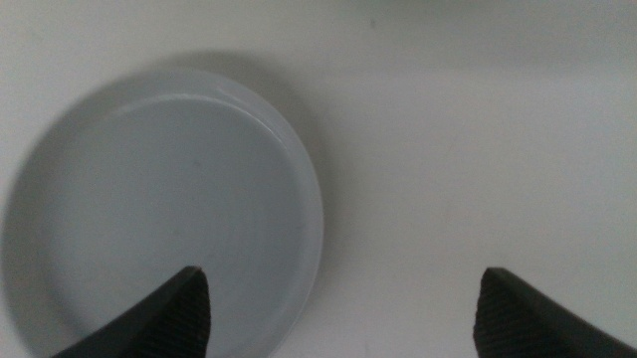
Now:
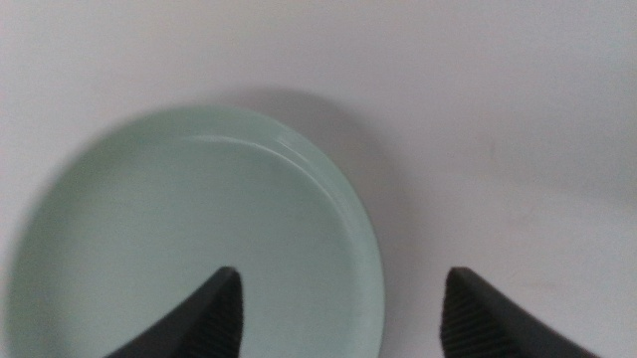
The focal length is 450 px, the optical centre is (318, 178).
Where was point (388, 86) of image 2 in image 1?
out of view
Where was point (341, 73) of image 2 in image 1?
out of view
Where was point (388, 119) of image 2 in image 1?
out of view
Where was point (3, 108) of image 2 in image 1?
out of view
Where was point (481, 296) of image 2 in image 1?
on the gripper
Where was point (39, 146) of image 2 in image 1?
out of view
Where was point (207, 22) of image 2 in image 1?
out of view
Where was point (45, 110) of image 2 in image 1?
out of view
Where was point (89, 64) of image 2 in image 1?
out of view
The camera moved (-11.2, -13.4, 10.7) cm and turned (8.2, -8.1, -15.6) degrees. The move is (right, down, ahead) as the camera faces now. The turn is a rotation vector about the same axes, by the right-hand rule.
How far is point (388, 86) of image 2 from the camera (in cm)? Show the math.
Same point in image 1: out of view, so can't triangulate
Depth by eye ≈ 23.4 cm
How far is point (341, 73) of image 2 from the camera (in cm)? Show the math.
Same point in image 1: out of view, so can't triangulate
Depth by eye ≈ 24.1 cm
